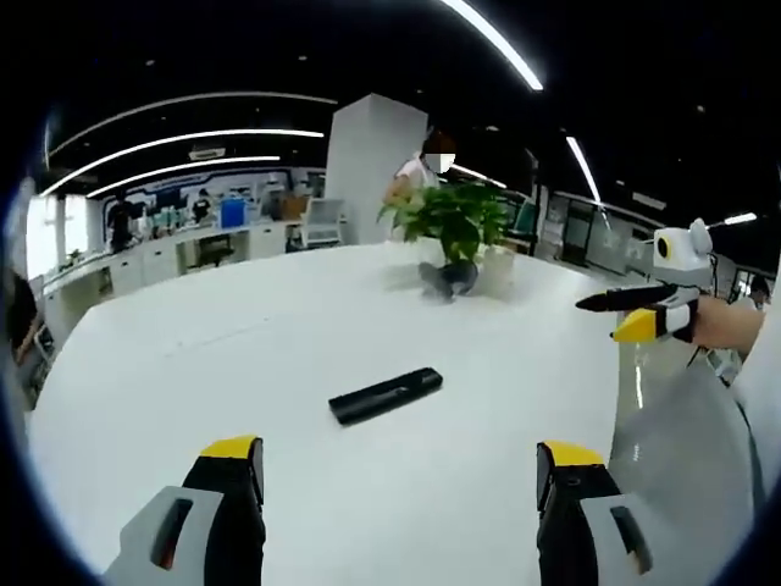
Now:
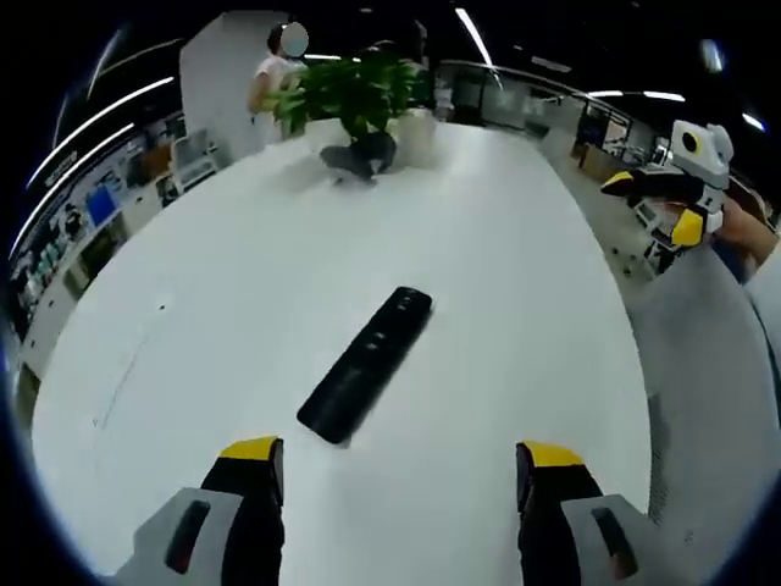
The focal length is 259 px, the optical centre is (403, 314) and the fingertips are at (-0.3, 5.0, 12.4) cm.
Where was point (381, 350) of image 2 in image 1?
[396, 396]
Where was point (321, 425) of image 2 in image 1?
[341, 410]
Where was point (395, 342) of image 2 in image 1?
[405, 396]
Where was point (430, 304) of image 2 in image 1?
[440, 383]
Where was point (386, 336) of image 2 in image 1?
[406, 389]
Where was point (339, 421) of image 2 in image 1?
[353, 413]
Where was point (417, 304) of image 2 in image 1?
[432, 379]
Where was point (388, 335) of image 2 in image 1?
[405, 387]
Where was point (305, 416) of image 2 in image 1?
[334, 403]
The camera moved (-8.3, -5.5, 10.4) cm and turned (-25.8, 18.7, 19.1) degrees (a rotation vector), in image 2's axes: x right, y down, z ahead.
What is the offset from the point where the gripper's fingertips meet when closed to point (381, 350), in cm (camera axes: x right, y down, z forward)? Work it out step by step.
Match in image 1: (396, 396)
Lens distortion: small
Corrected for the turn = (396, 396) rotated by (25.8, -18.7, -19.1) degrees = (318, 291)
Parallax in x = 318 − 381 = -63 px
Pixels from centre = 318 − 403 = -85 px
Depth = (focal length × move right − pixels from centre × move ahead) ÷ parallax = (259 × (-8.3) − (-85) × 10.4) ÷ (-63) = (-2149.7 − (-884)) ÷ (-63) = -1265.7 ÷ (-63) = 20.1 cm
Right of the camera = (x − centre x) × depth ÷ focal length = (381 − 403) × 20.1 ÷ 259 = -1.7 cm
Down from the camera = (y − centre y) × depth ÷ focal length = (350 − 314) × 20.1 ÷ 259 = 2.8 cm
Offset = (right, down, depth) − fingertips = (-1.7, 2.8, 20.1) − (-0.3, 5.0, 12.4) = (-1.4, -2.2, 7.7) cm
Would the fingertips close on that exact spot? no
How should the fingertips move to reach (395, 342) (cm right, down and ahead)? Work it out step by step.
Match in image 1: (405, 396)
Lens distortion: small
Corrected for the turn = (405, 396) rotated by (25.8, -18.7, -19.1) degrees = (327, 288)
Parallax in x = 327 − 395 = -68 px
Pixels from centre = 327 − 403 = -76 px
Depth = (focal length × move right − pixels from centre × move ahead) ÷ parallax = (259 × (-8.3) − (-76) × 10.4) ÷ (-68) = (-2149.7 − (-790.4)) ÷ (-68) = -1359.3 ÷ (-68) = 20.0 cm
Right of the camera = (x − centre x) × depth ÷ focal length = (395 − 403) × 20.0 ÷ 259 = -0.6 cm
Down from the camera = (y − centre y) × depth ÷ focal length = (342 − 314) × 20.0 ÷ 259 = 2.2 cm
Offset = (right, down, depth) − fingertips = (-0.6, 2.2, 20.0) − (-0.3, 5.0, 12.4) = (-0.3, -2.8, 7.6) cm
Would the fingertips close on that exact spot? no
